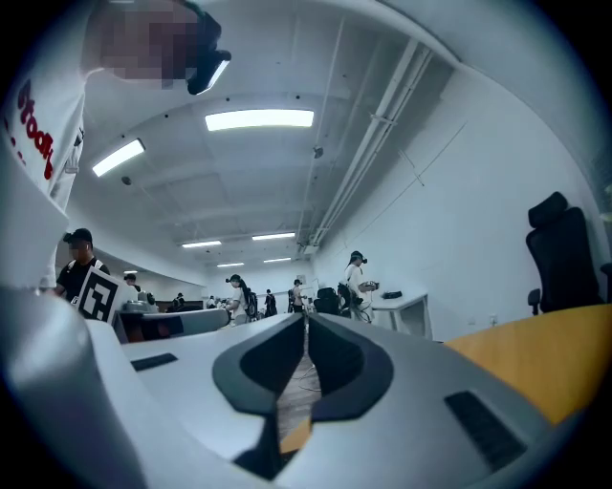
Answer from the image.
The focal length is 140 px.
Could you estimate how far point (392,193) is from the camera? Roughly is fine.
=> About 6 feet.
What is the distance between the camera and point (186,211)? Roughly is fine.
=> Somewhere near 10 feet.
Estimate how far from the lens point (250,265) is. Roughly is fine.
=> Depth: 17 feet.
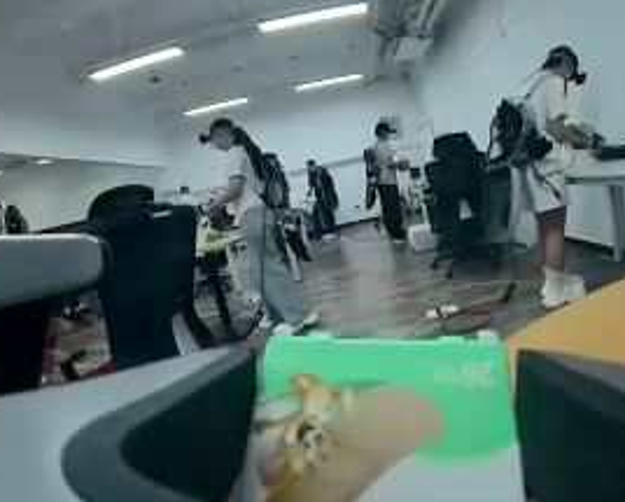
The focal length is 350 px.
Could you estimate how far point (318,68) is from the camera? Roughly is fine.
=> About 16 feet.
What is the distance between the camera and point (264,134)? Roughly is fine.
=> Somewhere near 17 feet.
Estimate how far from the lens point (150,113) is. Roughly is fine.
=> Depth: 17 feet.
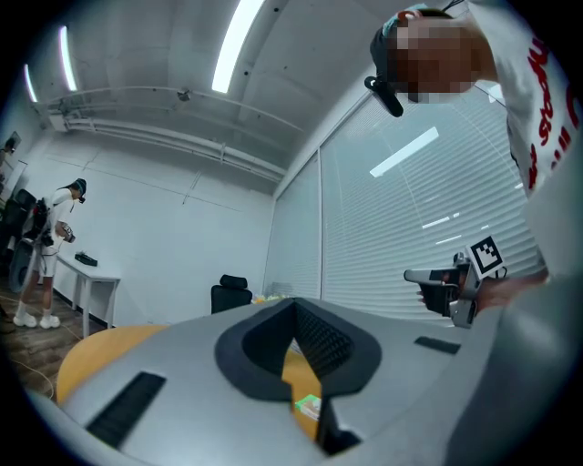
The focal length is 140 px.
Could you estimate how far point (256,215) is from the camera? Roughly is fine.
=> About 7 feet.
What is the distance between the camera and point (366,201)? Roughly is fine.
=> Somewhere near 2 feet.
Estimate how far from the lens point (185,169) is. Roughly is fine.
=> Depth: 6 feet.
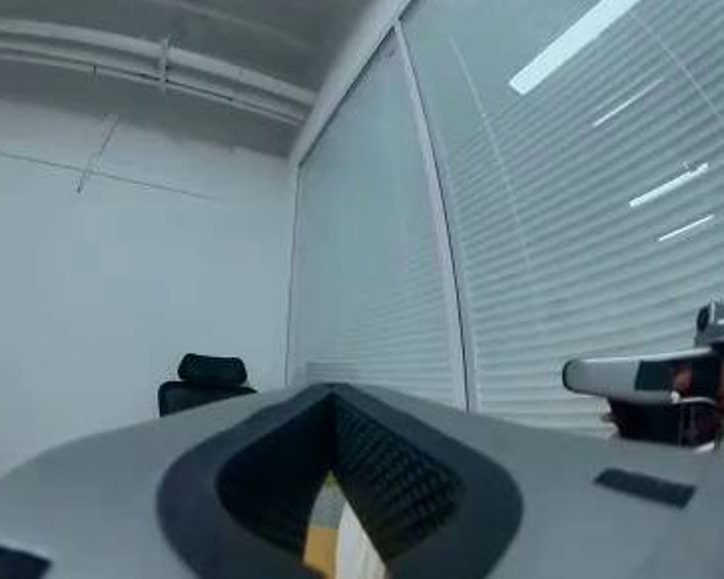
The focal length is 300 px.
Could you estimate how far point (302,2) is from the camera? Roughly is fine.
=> About 5 feet.
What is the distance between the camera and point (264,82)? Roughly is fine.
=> Somewhere near 5 feet.
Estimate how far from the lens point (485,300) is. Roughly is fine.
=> Depth: 2 feet.
